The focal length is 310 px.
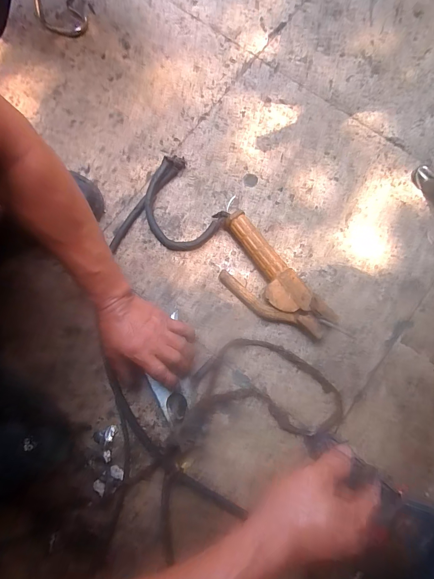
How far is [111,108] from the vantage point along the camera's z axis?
55.9 cm

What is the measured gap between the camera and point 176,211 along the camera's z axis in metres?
0.524

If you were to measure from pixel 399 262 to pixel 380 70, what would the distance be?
357mm

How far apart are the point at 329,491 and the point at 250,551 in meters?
0.079

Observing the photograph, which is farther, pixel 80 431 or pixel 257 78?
pixel 257 78

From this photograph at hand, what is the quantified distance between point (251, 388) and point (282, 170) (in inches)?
14.50

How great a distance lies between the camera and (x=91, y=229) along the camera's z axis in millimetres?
353

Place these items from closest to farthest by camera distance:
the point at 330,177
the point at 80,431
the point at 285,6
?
the point at 80,431 < the point at 330,177 < the point at 285,6

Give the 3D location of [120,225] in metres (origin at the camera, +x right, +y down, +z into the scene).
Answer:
(-0.165, -0.109, 0.523)

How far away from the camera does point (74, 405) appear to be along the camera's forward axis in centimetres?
48.0

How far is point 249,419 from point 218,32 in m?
0.701

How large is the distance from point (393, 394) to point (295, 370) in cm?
15.5

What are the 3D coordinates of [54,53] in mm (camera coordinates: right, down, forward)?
(-312, -453, 589)

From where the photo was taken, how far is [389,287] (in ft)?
1.645

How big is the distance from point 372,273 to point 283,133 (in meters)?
0.289

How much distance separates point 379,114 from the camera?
54.8 centimetres

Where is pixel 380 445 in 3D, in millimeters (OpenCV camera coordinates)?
(246, 235, 463)

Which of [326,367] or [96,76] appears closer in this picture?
[326,367]

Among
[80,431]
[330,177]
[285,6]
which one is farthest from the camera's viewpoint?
[285,6]

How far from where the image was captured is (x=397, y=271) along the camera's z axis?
0.507 meters

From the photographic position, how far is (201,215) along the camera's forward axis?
1.722 feet

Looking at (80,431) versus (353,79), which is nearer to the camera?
(80,431)

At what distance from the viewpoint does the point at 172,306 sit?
0.499m
